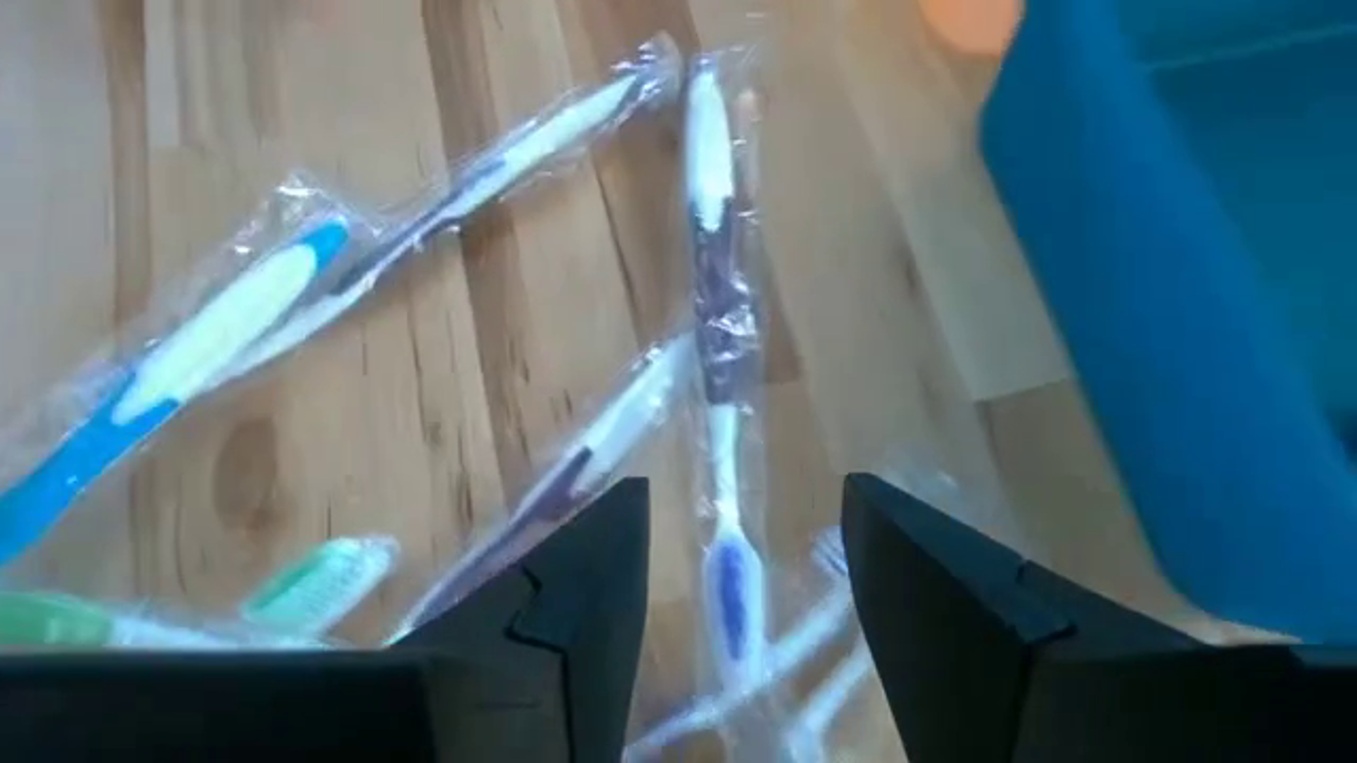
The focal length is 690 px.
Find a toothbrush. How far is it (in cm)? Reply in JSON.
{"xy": [166, 378], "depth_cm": 16.9}
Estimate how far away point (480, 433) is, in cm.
18.4
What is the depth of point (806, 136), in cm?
21.6
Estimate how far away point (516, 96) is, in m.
0.217
